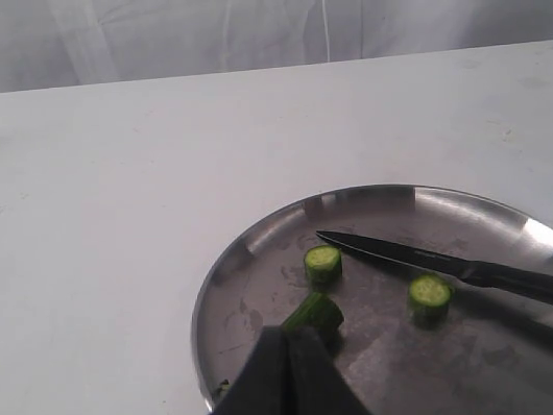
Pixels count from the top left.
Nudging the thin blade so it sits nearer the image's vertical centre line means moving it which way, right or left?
left
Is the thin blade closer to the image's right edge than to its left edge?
yes
